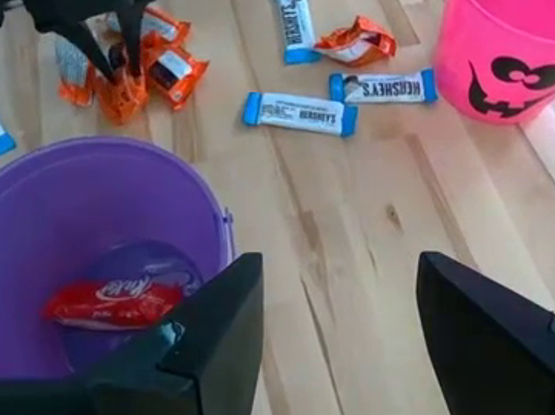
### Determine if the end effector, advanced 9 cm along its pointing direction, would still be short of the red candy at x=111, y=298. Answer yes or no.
Yes.

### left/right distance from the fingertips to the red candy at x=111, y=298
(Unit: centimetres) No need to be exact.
Best guess: 14 cm to the left.

